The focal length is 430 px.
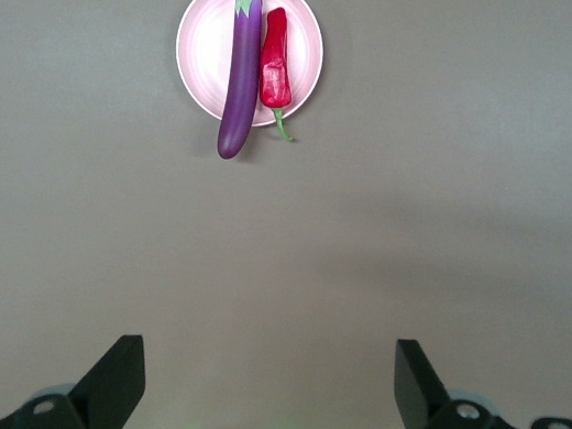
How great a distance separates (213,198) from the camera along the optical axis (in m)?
0.634

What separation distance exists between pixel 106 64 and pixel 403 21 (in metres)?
0.424

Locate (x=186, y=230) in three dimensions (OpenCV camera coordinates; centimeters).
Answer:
(-14.9, 2.4, 64.4)

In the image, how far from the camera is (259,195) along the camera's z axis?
2.076 feet

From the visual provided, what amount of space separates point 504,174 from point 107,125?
58.7 cm

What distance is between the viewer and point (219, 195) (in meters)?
0.634

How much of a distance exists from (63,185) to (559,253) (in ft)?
2.484

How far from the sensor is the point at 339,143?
2.027 feet

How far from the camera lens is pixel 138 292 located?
0.662m

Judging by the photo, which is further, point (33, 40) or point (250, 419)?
point (250, 419)

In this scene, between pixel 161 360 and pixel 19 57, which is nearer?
pixel 19 57

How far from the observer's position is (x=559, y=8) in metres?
0.580

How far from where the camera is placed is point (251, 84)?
21.52 inches

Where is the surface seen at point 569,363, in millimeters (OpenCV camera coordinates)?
(457, 240, 676)

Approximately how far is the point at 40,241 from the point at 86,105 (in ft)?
0.715

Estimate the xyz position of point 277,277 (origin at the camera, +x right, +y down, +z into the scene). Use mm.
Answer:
(-12, 96, 655)

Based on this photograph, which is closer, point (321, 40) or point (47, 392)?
point (321, 40)

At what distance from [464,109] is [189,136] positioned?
0.401m

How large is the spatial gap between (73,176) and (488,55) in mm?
628

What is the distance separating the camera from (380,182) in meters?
0.627

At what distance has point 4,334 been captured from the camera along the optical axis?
678 mm
